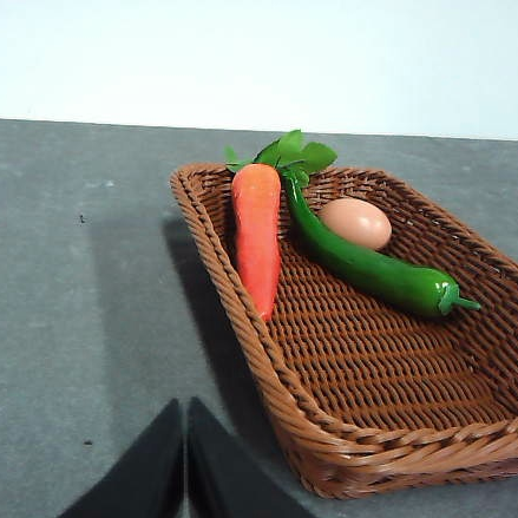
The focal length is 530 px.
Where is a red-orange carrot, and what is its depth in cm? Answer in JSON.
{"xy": [256, 185], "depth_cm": 39.0}
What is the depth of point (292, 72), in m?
0.725
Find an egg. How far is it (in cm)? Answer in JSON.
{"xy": [354, 218], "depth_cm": 41.6}
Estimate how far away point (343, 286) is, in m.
0.396
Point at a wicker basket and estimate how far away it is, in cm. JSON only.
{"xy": [385, 400], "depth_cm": 29.9}
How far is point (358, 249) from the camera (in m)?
0.390
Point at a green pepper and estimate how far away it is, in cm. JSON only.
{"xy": [425, 292], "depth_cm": 34.6}
